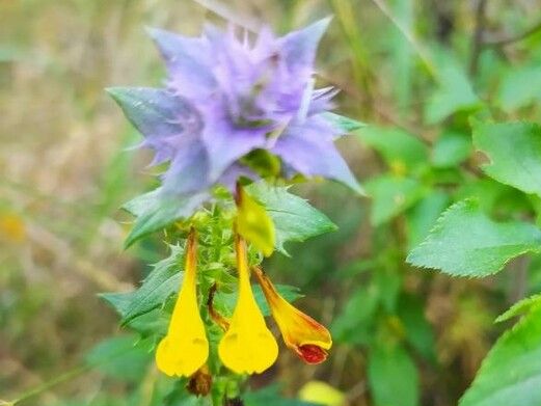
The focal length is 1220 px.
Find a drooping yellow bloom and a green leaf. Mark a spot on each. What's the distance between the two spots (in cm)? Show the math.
Drooping yellow bloom: at (185, 325), depth ≈ 16.5 cm
Green leaf: at (539, 367), depth ≈ 14.5 cm
Difference across the image ≈ 4.4 cm
Depth difference = 16.5 − 14.5 = 2.0 cm
Distance = √(difference across the image² + depth difference²) = √(4.4² + 2.0²) = 4.8 cm
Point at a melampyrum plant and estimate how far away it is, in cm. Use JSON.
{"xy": [226, 223], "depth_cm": 17.5}
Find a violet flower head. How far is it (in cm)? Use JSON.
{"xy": [236, 108], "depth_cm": 15.5}
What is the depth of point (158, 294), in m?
0.174
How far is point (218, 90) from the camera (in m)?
0.156
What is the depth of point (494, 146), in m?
0.180
